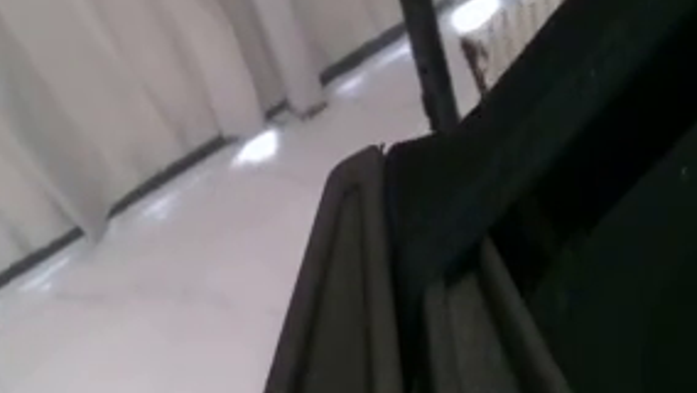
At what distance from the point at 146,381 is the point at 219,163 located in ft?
1.831

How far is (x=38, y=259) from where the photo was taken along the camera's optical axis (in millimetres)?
1689

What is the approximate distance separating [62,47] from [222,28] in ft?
1.059

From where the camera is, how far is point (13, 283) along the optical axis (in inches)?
65.56

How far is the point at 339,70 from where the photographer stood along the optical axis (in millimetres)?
1889

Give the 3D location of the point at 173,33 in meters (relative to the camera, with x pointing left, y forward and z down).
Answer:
(0.368, 1.658, -0.341)

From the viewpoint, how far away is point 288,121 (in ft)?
6.003

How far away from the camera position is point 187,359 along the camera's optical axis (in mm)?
1430

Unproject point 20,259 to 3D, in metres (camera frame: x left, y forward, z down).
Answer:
(0.706, 1.682, 0.138)

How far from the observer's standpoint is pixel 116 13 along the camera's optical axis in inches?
62.18

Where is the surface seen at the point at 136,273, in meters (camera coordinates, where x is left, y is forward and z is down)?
(0.435, 1.616, 0.162)

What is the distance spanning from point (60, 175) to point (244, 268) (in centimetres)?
43.5

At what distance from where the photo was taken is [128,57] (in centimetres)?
163.6

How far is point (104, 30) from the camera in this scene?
158.2 cm

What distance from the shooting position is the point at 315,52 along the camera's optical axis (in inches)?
72.80
